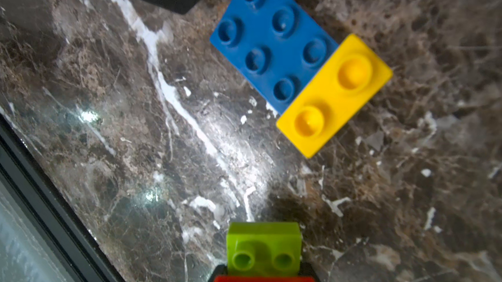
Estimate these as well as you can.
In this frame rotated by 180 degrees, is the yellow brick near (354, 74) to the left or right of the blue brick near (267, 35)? Left
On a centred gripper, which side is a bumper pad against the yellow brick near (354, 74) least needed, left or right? Left
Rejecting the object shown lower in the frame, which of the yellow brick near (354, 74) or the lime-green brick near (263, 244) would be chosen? The yellow brick
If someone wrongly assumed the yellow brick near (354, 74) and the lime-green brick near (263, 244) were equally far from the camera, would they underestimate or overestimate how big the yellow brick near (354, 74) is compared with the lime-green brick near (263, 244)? Overestimate
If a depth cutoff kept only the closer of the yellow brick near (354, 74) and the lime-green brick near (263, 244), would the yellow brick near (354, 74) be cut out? No
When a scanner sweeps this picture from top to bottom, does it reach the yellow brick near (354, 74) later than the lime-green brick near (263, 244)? No
